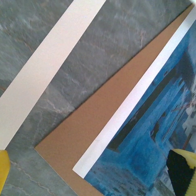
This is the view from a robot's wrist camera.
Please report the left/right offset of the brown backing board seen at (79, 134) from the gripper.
Left: 0.7cm

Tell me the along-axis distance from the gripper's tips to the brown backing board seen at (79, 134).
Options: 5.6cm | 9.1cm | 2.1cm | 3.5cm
5.6cm

